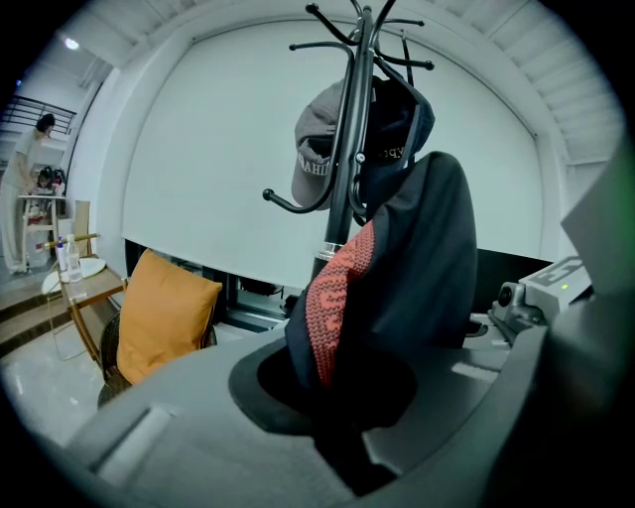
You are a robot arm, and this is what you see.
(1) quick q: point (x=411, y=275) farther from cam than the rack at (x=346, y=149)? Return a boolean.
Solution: False
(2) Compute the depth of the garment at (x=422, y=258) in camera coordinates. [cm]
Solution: 9.6 centimetres
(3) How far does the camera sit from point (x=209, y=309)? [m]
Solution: 0.383 metres
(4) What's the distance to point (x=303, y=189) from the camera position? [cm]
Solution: 29.3 centimetres
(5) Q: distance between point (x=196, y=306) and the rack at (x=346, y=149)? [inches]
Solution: 20.8 inches
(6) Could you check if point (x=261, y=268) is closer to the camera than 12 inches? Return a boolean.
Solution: False
